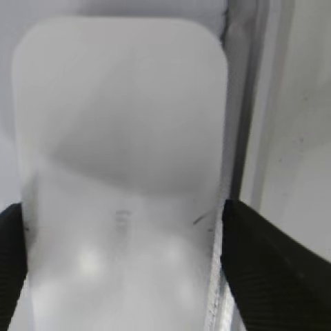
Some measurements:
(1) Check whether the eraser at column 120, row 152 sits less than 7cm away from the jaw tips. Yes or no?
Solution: Yes.
